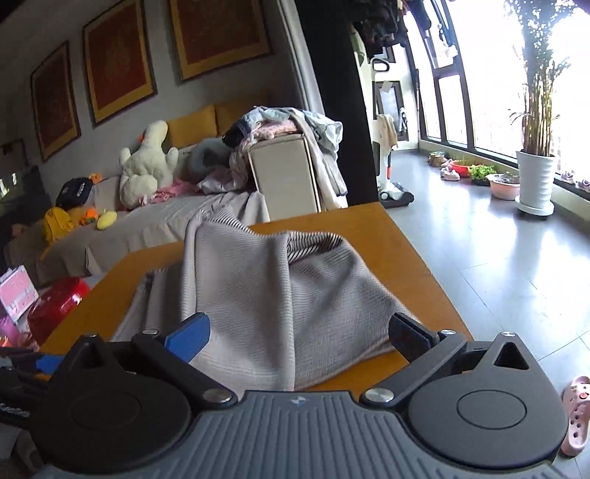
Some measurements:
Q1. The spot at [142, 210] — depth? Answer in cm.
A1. Maybe 135.6cm.

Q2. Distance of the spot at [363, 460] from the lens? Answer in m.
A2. Around 0.038m.

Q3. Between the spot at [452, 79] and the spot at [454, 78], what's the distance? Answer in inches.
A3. Somewhere around 3.2in.

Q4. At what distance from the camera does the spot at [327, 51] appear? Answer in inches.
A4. Somewhere near 47.7in.

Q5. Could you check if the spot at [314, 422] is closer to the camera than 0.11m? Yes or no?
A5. yes

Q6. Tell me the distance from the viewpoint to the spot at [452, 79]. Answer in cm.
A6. Around 229.4cm.

